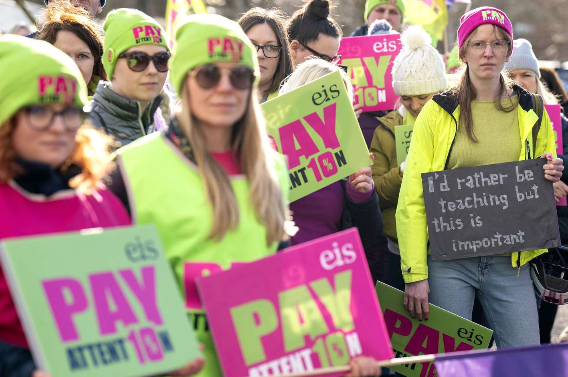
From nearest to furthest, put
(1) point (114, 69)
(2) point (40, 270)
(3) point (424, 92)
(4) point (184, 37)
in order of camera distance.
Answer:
(2) point (40, 270) < (4) point (184, 37) < (1) point (114, 69) < (3) point (424, 92)

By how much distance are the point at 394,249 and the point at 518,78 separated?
208 centimetres

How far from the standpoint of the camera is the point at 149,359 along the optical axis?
14.0ft

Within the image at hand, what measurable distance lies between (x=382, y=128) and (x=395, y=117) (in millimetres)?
102

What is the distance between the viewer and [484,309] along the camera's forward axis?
8.19 m

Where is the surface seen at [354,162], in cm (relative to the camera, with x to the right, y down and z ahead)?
(33, -12, 754)

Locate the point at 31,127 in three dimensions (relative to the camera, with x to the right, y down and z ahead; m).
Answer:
(-0.69, -0.17, 4.45)

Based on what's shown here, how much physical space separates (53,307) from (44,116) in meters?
0.64

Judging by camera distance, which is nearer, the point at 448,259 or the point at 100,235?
the point at 100,235

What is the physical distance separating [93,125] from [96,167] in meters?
1.99

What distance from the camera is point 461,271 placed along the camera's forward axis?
8.07 m

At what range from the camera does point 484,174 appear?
7.94m

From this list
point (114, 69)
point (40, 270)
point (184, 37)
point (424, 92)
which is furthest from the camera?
point (424, 92)

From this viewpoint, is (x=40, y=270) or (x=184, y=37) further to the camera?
(x=184, y=37)

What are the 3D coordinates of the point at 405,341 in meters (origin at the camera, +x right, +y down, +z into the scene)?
(0.61, 0.77, 8.16)

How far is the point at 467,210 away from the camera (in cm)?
802

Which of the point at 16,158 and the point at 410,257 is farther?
the point at 410,257

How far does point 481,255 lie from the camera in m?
7.91

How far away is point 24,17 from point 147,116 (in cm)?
2214

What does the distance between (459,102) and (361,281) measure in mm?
2890

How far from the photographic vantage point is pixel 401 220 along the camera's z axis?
26.9 ft

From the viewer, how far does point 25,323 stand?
398 cm

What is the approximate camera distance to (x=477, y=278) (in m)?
8.09
